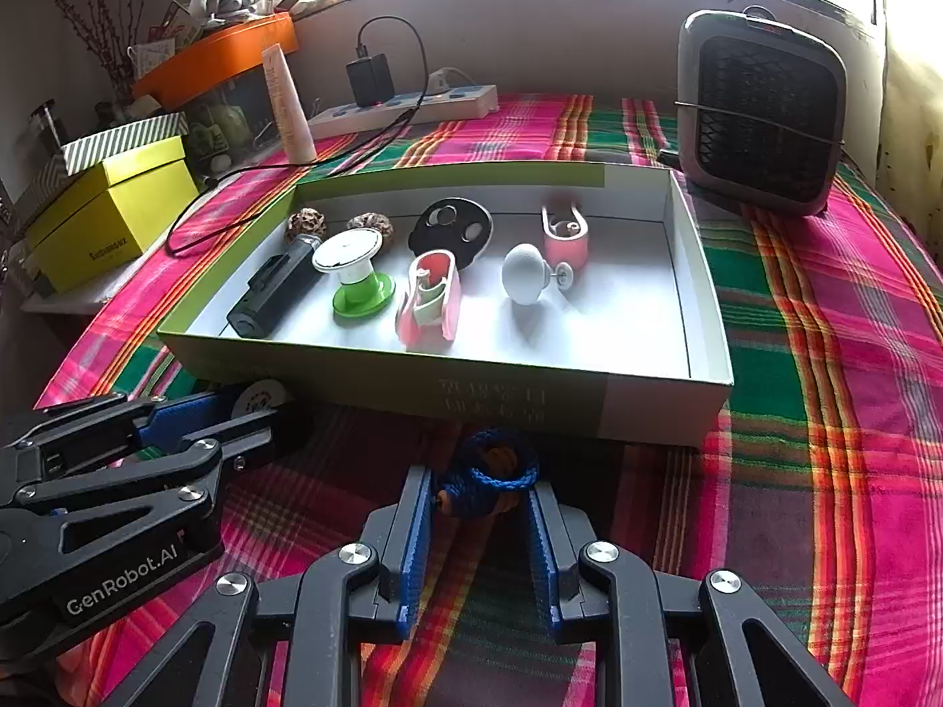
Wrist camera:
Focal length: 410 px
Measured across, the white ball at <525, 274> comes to 0.8 in.
